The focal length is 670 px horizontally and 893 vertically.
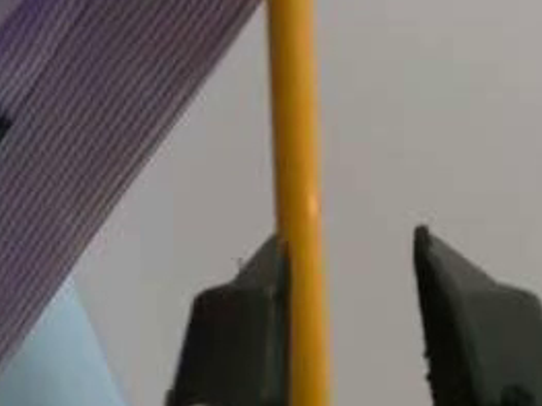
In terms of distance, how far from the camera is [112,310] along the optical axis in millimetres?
600

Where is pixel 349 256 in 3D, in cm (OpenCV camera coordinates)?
(7.1, 3.7, 60.2)

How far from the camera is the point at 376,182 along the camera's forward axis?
61.2cm

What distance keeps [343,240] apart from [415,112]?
11.2cm

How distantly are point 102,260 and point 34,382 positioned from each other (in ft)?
0.399

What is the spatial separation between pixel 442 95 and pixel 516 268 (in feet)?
0.449

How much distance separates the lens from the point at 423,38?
2.073 feet

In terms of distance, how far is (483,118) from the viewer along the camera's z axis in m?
0.619

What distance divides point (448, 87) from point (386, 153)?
75mm

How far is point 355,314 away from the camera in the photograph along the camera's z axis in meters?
0.594

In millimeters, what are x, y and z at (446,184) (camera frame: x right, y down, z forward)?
(161, -12, 611)

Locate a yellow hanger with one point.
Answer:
[299, 209]

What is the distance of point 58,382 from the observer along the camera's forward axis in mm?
517

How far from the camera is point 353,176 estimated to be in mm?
613

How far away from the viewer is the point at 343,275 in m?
0.597
